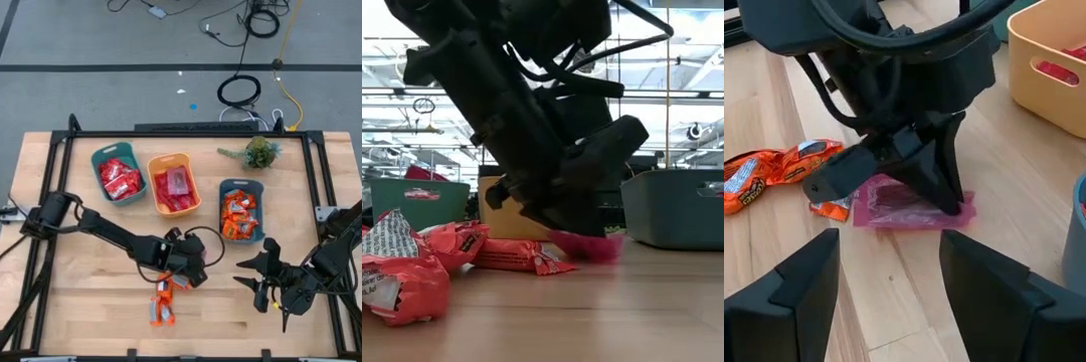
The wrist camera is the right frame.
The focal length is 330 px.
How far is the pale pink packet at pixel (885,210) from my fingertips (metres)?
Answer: 0.175 m
